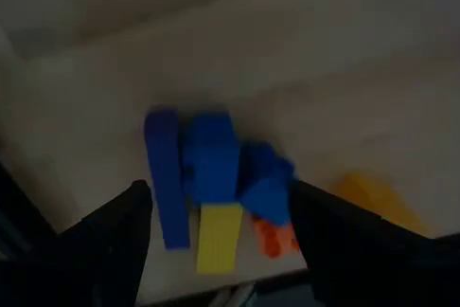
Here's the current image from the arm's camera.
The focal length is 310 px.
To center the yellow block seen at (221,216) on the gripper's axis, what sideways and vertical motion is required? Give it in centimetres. 0.5cm right / 4.4cm down
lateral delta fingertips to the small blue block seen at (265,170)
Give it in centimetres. 2.3cm right
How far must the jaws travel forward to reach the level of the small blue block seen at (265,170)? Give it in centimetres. Approx. 3.6cm
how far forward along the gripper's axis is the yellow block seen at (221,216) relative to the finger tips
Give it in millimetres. Approx. 51mm
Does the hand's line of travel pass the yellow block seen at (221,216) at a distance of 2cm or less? No
